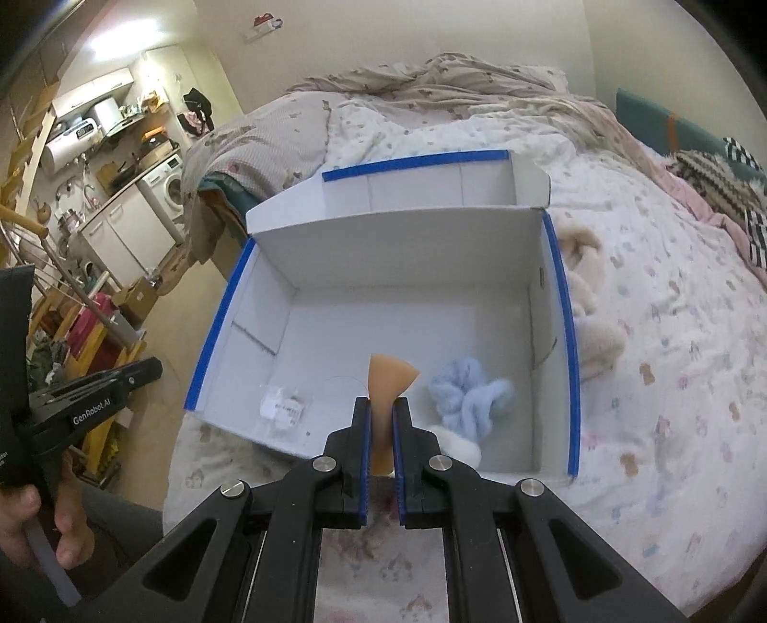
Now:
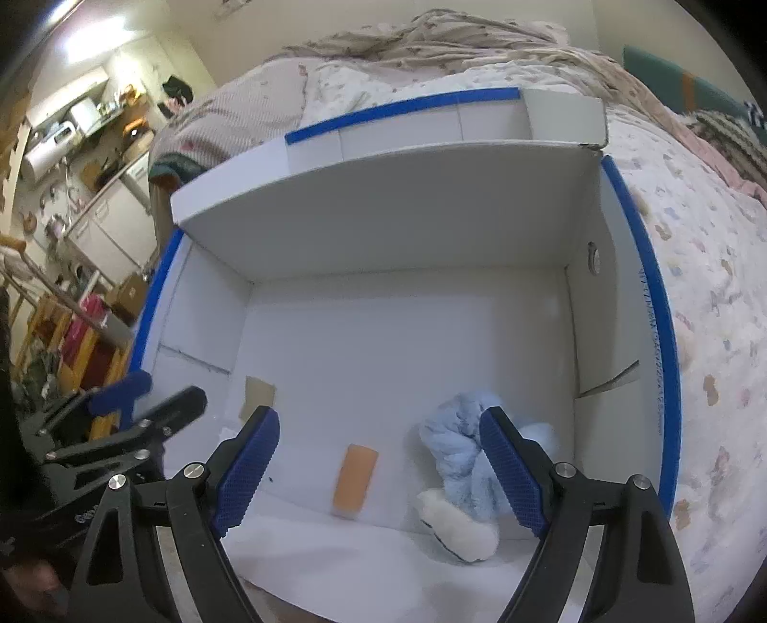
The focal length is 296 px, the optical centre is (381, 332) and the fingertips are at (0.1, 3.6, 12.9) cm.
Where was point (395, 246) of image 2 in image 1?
[410, 268]
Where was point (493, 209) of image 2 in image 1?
[476, 246]
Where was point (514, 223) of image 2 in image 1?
[490, 256]
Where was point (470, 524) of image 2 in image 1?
[461, 442]
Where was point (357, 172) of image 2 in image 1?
[382, 219]
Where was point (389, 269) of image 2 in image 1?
[403, 284]
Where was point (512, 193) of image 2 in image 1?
[488, 237]
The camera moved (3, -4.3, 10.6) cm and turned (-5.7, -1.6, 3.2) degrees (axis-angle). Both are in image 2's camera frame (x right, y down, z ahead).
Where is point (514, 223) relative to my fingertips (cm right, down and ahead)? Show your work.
Same point in image 1: (490, 256)
Lens distortion: too large to triangulate
Estimated depth ≈ 17.9 cm
Right of the camera ≈ 9.1 cm
Down from the camera ≈ -7.5 cm
From the fingertips = (right, down, depth) - fingertips = (9.1, -7.5, 17.9) - (0.1, 3.6, 12.9) = (9.0, -11.1, 5.0) cm
Would closing now pinch that exact spot? no
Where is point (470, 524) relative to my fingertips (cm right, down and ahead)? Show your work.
Same point in image 1: (461, 442)
Lens distortion: too large to triangulate
Estimated depth ≈ 13.6 cm
Right of the camera ≈ 5.0 cm
Down from the camera ≈ 10.8 cm
From the fingertips = (right, down, depth) - fingertips = (5.0, 10.8, 13.6) - (0.1, 3.6, 12.9) = (4.9, 7.2, 0.7) cm
Would closing now pinch that exact spot? no
